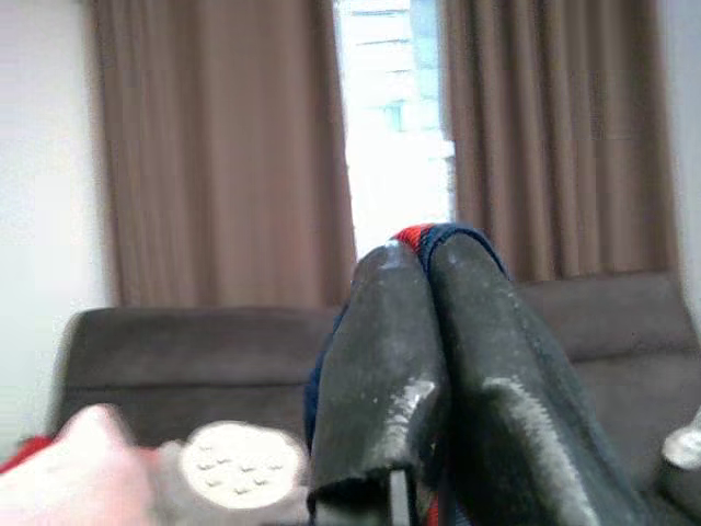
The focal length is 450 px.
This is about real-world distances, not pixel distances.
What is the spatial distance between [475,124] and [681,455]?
0.927 meters

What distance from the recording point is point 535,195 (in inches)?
48.29

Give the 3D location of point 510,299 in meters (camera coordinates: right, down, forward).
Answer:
(0.024, 0.006, 0.068)

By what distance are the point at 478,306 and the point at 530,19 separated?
1401 millimetres

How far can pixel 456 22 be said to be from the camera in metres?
1.246

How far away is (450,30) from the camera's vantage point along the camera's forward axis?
4.075ft

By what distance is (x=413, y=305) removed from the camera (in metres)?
0.065

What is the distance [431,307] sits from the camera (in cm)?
6.7

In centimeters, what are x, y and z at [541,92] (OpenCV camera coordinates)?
(53.4, -46.3, 124.2)

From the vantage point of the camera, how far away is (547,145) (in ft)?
4.068

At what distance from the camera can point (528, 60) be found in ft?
3.976

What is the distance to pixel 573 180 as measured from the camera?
123.1 centimetres

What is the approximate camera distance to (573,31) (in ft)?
4.012

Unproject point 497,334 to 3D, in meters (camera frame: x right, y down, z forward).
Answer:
(0.020, 0.011, 0.060)

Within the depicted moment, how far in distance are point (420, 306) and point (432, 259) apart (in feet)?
0.062
